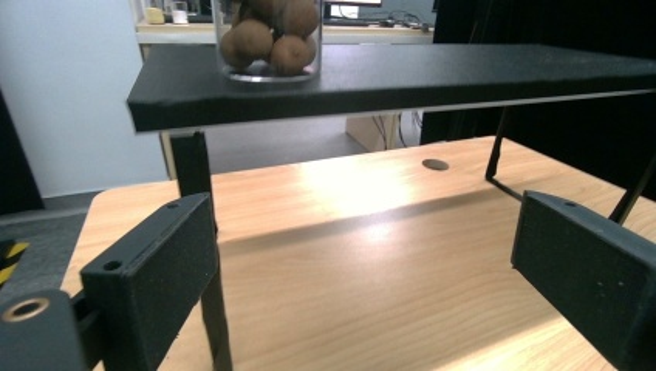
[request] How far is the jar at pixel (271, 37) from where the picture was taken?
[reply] 7.2 inches
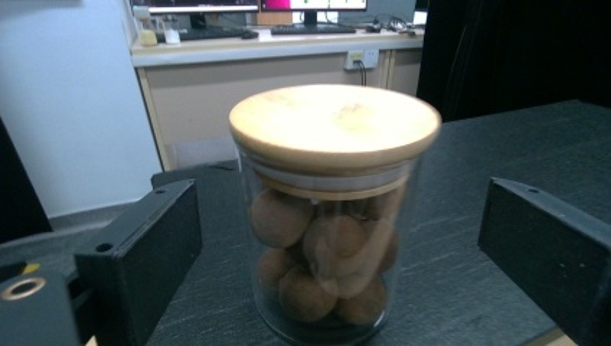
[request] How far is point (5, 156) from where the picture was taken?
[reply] 42.1 inches
